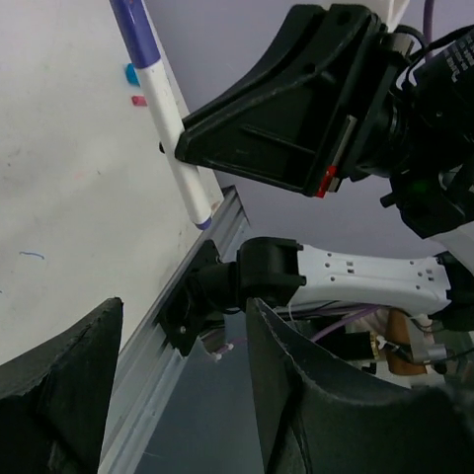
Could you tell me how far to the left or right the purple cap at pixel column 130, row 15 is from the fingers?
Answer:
The left/right gap between the gripper fingers and the purple cap at pixel column 130, row 15 measures 0.022 m left.
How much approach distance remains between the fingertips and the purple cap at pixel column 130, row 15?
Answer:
The along-axis distance from the fingertips to the purple cap at pixel column 130, row 15 works out to 0.082 m.
